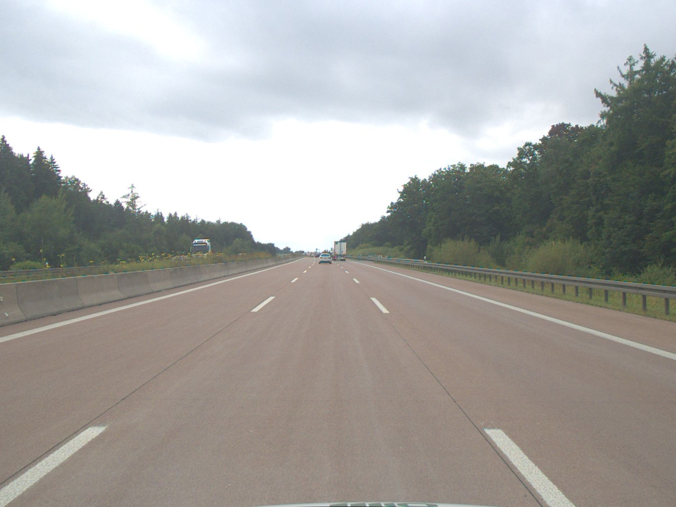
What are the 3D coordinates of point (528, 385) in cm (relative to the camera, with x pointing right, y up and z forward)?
(224, -149, 801)

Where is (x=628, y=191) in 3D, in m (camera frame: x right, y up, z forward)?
(27.17, 5.56, 63.51)

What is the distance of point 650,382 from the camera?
8.30 metres

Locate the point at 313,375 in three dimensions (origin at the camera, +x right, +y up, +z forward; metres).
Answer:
(-0.30, -1.46, 8.58)

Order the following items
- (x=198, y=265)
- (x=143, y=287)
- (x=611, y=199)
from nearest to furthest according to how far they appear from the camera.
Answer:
(x=143, y=287)
(x=198, y=265)
(x=611, y=199)

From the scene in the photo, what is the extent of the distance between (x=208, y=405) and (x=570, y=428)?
138 inches

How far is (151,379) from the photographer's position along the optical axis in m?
8.26

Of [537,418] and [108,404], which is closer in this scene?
[537,418]

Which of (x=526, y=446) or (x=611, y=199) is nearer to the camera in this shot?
(x=526, y=446)

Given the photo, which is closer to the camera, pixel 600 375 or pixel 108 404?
pixel 108 404

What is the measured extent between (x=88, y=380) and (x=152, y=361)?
152 centimetres

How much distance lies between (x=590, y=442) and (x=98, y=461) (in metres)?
3.88

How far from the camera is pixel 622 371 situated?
358 inches

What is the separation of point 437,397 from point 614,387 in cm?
222

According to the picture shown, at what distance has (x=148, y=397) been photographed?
24.0ft

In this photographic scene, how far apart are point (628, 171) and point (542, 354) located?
59.0m

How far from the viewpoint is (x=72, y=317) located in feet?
51.8

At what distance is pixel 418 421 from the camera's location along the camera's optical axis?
20.6ft

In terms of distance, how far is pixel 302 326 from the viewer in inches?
561

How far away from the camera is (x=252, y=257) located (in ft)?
206

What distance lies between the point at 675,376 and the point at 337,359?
14.7ft

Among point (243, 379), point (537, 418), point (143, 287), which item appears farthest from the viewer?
point (143, 287)

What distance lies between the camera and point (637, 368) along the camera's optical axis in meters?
9.30
